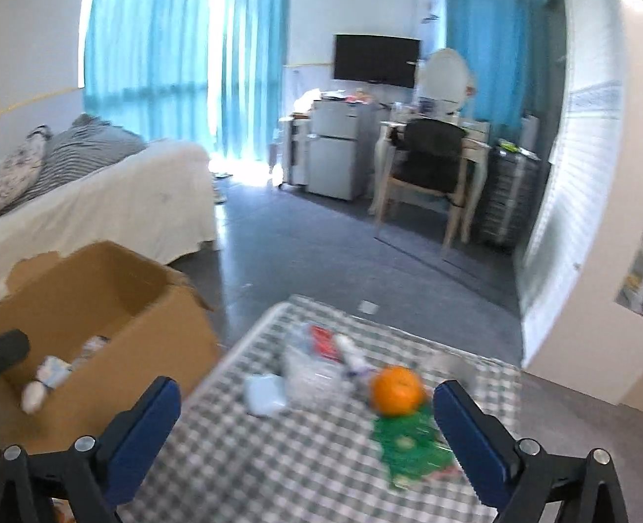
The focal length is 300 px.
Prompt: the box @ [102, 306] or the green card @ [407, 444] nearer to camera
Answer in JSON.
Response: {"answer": "green card"}

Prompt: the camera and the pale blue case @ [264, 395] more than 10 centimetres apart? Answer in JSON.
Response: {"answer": true}

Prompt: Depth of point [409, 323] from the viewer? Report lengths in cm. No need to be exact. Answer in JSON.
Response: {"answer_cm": 123}

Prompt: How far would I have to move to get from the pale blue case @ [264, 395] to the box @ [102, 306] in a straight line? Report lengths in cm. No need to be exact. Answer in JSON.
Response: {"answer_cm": 35}

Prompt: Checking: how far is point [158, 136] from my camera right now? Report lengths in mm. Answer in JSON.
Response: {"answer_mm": 2597}

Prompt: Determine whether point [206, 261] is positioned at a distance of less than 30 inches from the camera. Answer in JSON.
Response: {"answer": false}

